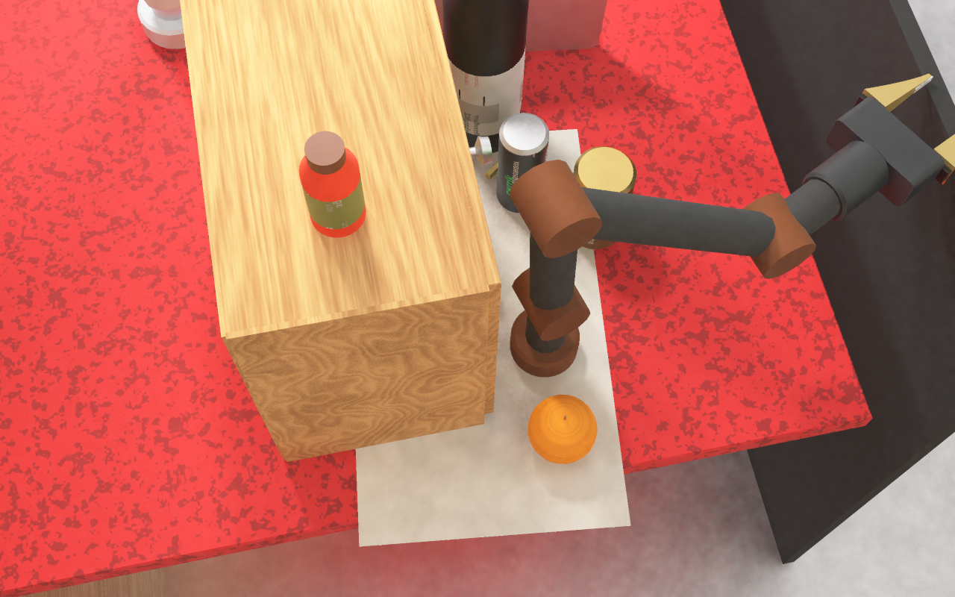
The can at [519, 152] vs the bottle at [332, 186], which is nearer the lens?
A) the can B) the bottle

B

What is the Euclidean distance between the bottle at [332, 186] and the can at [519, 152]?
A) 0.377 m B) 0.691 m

A

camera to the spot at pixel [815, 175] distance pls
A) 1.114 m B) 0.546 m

A

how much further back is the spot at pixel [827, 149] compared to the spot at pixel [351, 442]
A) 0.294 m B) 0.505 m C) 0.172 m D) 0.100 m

A

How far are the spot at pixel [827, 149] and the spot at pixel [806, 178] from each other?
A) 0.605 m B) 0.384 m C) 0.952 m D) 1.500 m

B

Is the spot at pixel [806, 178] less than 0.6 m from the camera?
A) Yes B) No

B

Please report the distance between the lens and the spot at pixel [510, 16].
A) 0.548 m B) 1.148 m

B

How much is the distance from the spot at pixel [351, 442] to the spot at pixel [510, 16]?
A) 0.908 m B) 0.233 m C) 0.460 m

C

